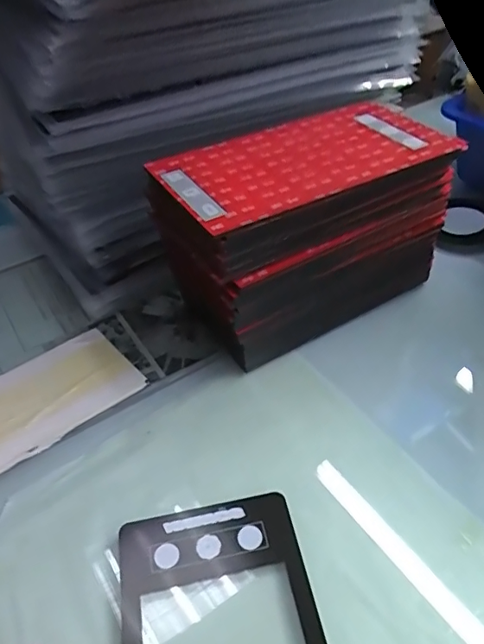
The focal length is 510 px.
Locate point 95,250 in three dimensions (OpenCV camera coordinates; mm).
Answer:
(-119, -58, 416)

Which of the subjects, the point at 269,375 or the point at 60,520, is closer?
the point at 60,520

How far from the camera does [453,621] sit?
261 mm

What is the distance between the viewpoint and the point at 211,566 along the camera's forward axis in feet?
0.934

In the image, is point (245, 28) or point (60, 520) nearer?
point (60, 520)

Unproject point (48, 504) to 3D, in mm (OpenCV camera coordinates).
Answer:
(-120, 114, 318)

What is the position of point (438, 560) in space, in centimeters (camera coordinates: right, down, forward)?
(11.0, 13.4, 28.5)

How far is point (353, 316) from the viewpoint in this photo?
427 mm

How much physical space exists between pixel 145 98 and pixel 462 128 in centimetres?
37.0

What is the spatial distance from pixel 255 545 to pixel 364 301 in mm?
217

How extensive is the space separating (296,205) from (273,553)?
20.4cm

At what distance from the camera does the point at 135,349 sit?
0.411m

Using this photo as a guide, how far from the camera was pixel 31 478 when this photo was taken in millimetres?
330

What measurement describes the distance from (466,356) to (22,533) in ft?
1.282

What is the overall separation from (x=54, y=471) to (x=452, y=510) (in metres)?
0.252

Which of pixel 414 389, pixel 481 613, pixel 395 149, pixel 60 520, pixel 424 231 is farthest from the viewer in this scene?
pixel 414 389

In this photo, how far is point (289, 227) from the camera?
0.317 metres

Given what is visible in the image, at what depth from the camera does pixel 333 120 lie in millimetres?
404

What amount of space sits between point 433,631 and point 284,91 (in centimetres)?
38.2

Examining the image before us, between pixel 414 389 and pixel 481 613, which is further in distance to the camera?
pixel 414 389

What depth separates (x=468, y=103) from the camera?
543 mm

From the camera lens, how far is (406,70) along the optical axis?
46.8 centimetres

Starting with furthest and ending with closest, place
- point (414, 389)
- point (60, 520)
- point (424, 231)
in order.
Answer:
point (414, 389)
point (424, 231)
point (60, 520)
